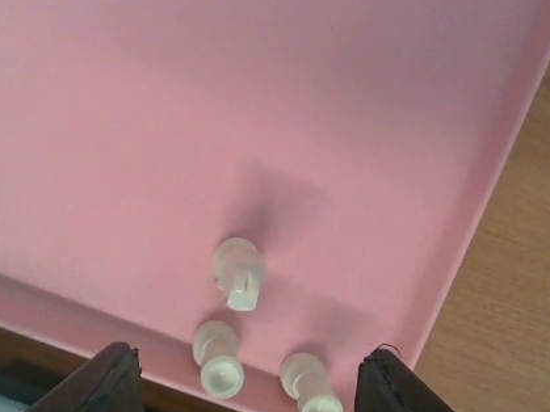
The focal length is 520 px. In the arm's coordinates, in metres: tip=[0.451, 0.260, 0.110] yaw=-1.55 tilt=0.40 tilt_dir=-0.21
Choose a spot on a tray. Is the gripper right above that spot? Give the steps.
Tray: pixel (25, 76)
Where the gripper would land: (235, 301)
Gap right in the image ≈ -0.069 m
Gap up in the image ≈ 0.067 m
Image right, in the arm's axes = (cos(yaw), sin(yaw)) = (cos(-1.55), sin(-1.55)) = (0.021, -1.000)
Image up, in the arm's axes = (-sin(yaw), cos(yaw)) = (1.000, 0.021)
Move = gap right × image right + gap up × image up = -0.069 × (0.021, -1.000) + 0.067 × (1.000, 0.021) = (0.066, 0.070) m
Target = tip + move = (0.451, 0.260) + (0.066, 0.070) = (0.517, 0.330) m
Distance to move = √(0.066² + 0.070²) = 0.096 m
Lined up (within 0.02 m)? 0.096 ≥ 0.02, so no
